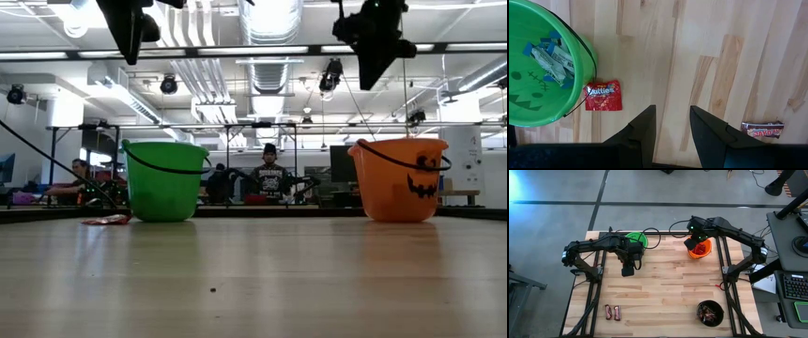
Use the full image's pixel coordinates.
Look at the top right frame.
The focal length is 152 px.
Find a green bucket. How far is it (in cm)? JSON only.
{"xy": [537, 88], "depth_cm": 27.5}
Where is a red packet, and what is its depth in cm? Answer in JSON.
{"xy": [603, 95], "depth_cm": 33.1}
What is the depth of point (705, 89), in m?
0.335
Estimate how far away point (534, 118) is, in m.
0.216
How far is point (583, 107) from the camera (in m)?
0.347
